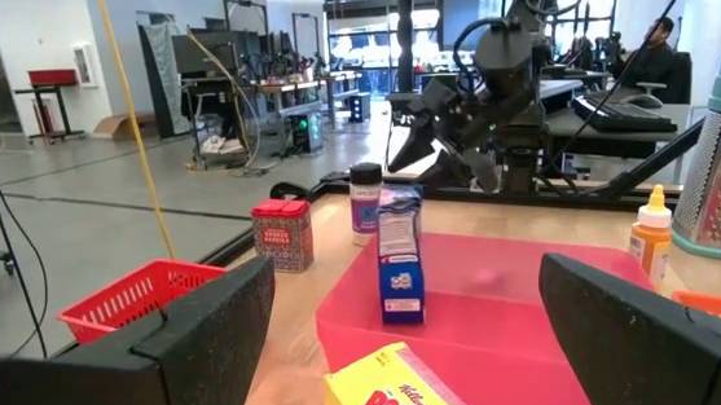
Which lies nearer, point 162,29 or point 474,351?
point 474,351

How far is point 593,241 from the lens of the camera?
572 millimetres

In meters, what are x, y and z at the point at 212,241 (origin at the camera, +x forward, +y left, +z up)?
(2.760, 0.967, -0.254)

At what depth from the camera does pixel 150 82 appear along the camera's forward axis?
540.4 cm

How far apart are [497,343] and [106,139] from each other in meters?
6.711

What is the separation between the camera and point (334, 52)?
5109mm

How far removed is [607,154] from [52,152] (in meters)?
6.263

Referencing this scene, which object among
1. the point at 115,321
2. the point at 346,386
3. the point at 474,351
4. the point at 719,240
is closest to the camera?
the point at 346,386

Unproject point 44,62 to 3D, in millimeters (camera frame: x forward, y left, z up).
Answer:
(5406, 4102, 1817)

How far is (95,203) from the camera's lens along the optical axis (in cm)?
357.0

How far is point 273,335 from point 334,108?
5.144 m

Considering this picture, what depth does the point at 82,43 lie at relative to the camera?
17.681 feet

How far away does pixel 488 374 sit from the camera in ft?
0.912

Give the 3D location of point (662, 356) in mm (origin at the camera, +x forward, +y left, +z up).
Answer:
(68, -50, -25)

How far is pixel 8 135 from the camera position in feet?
18.600

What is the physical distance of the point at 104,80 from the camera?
5.585m

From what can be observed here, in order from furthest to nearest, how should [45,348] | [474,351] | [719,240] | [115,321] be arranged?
1. [45,348]
2. [719,240]
3. [115,321]
4. [474,351]

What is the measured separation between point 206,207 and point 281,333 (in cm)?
313.9

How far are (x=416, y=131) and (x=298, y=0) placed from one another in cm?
538.0

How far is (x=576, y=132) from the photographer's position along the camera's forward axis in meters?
1.006

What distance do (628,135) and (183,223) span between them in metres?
2.877

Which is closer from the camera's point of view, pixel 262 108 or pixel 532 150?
pixel 532 150

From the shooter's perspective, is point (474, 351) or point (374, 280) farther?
point (374, 280)
